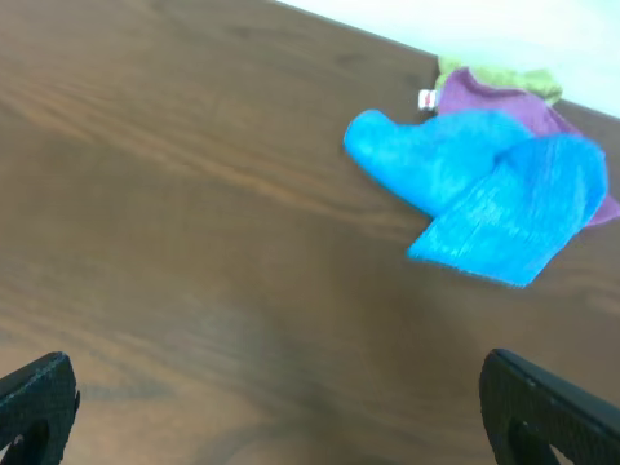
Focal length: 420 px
How much distance lies between pixel (x=332, y=301) and pixel (x=184, y=340), point to point? Report lengths in cm. Digits only. 11.9
Looking at this photo, is pixel (x=545, y=353) or pixel (x=388, y=96) farther from where the picture was taken? pixel (x=388, y=96)
I'm trying to tell which is farther from the camera, pixel (x=226, y=262) or pixel (x=180, y=348). pixel (x=226, y=262)
How far away from the viewer does pixel (x=184, y=340) sit? Report lengths in cm. Digits only. 28.5
Work out whether pixel (x=370, y=21) or pixel (x=332, y=301) is the more distant one. pixel (x=370, y=21)
Give an estimate of the distance between pixel (x=388, y=96) and pixel (x=226, y=262). Report lengths in cm. Digits only. 31.3
